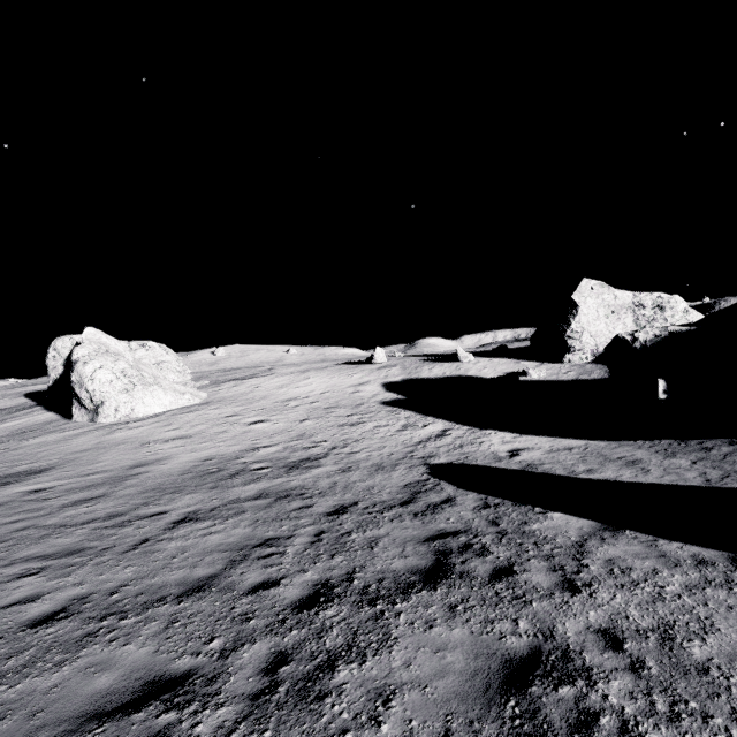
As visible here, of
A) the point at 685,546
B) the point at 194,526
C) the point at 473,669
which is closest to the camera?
the point at 473,669

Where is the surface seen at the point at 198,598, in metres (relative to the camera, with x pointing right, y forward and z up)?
(-2.79, 6.06, -3.78)

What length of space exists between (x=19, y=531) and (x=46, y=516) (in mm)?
1083

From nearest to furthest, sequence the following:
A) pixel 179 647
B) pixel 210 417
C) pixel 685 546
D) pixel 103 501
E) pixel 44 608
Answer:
pixel 179 647, pixel 44 608, pixel 685 546, pixel 103 501, pixel 210 417

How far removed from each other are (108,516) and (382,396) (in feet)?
68.6

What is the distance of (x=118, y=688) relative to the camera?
4.20m

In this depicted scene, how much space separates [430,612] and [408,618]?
360 mm

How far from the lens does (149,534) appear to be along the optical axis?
8.99m

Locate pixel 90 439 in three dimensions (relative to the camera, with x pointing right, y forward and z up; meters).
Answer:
(-16.59, 21.98, -4.23)

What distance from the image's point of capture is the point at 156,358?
124 ft

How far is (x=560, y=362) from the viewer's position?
111 feet

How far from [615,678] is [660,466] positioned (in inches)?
436

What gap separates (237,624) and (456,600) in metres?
3.24

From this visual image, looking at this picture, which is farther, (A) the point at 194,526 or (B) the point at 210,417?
(B) the point at 210,417

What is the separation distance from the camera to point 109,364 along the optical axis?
28125mm

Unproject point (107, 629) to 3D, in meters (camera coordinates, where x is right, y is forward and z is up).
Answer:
(-3.79, 5.35, -3.79)

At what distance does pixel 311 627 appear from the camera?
5.17 metres

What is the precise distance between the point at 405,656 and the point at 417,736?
106 cm

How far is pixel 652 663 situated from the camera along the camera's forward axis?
4.13 metres

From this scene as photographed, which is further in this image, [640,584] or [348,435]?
[348,435]

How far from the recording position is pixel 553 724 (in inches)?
136

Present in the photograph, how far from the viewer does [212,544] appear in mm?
8250

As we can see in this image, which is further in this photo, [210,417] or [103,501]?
[210,417]
